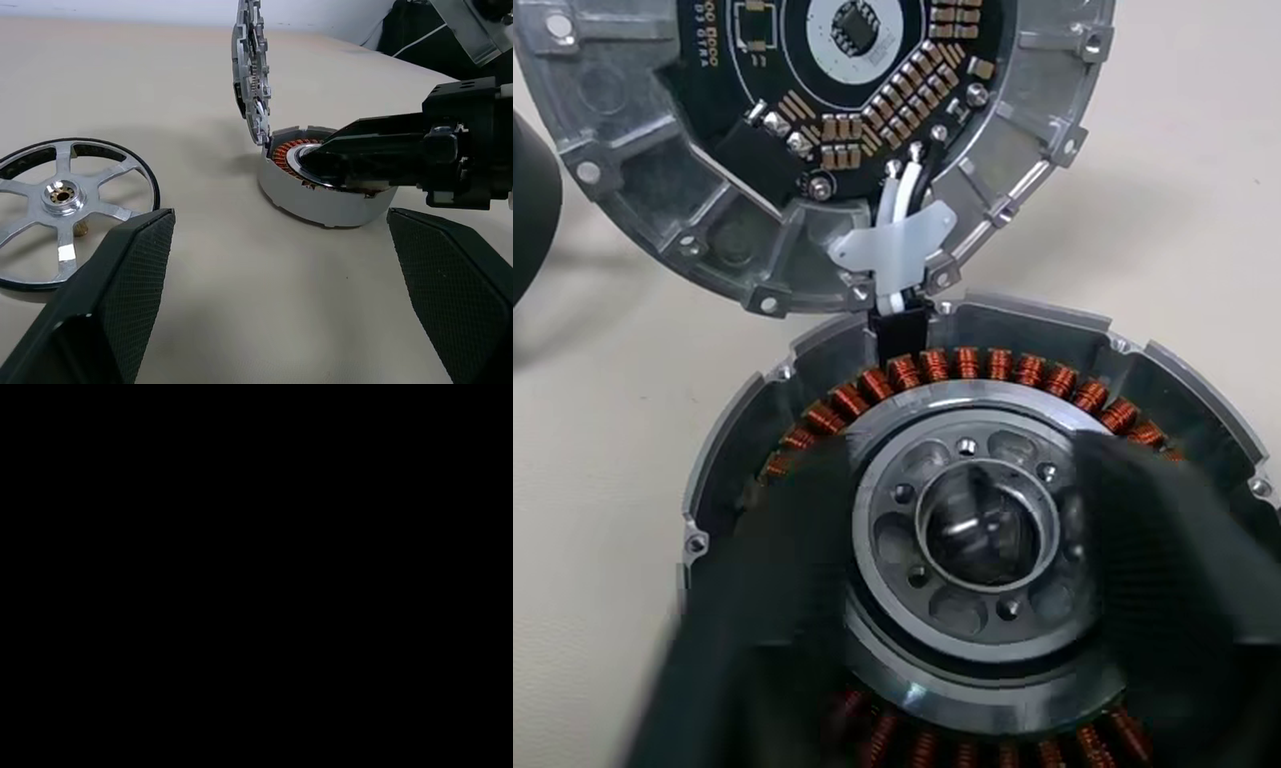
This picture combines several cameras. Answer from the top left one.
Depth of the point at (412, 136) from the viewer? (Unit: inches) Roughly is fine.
6 inches

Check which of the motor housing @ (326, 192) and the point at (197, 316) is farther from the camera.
the motor housing @ (326, 192)

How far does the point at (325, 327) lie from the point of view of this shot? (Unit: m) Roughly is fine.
0.13 metres

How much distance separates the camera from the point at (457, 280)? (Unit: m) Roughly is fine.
0.07 metres

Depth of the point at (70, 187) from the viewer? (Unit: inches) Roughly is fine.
5 inches

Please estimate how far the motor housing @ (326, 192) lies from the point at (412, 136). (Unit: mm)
51 millimetres

